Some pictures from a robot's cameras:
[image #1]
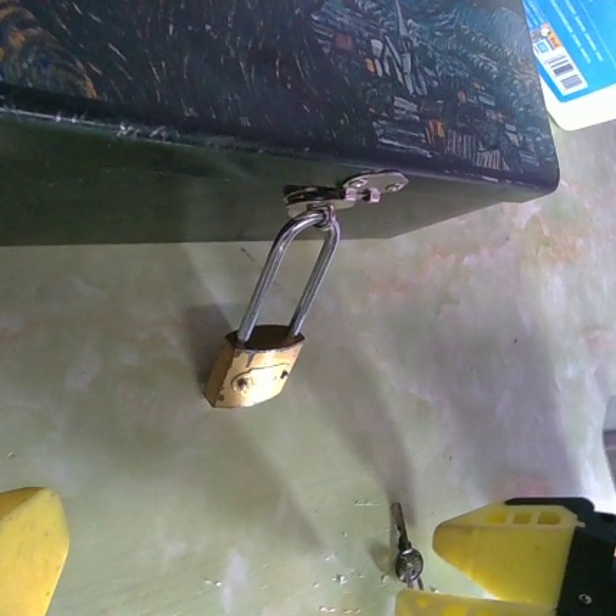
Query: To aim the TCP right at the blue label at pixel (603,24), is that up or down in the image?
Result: Up
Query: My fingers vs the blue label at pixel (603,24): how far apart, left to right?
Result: Right: 17.9 centimetres
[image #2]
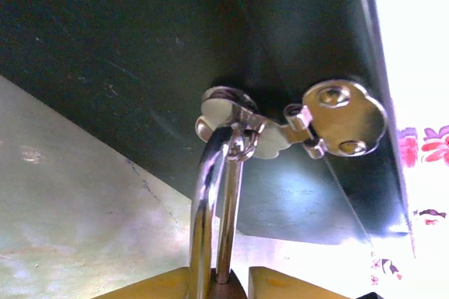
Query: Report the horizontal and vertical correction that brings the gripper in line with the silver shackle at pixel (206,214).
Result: Left: 0.3 centimetres / up: 3.5 centimetres
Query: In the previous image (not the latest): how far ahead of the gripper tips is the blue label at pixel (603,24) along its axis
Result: 37.4 centimetres
